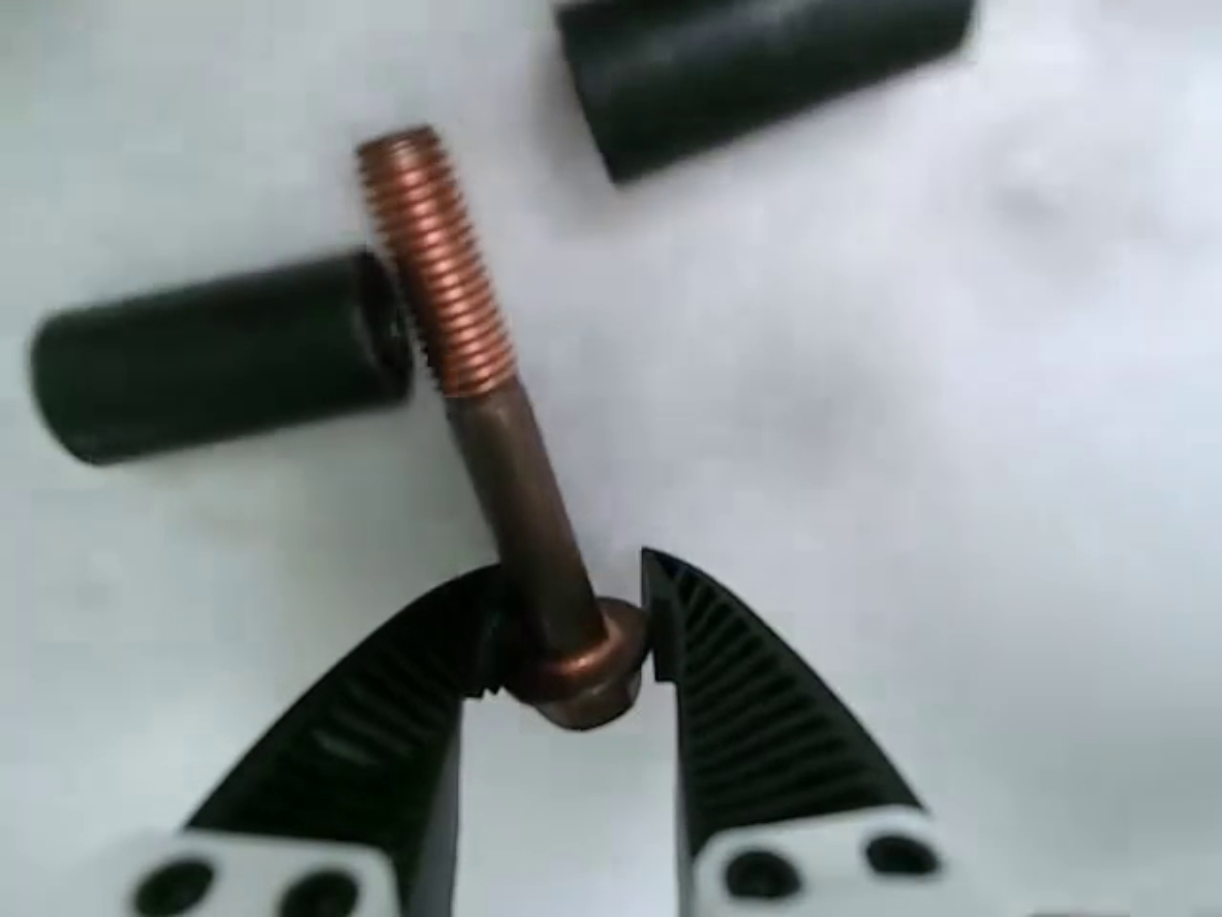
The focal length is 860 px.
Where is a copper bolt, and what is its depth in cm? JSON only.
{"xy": [487, 402], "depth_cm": 10.5}
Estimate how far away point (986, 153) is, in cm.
10.2
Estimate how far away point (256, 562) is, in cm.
12.8
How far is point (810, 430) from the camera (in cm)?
12.2
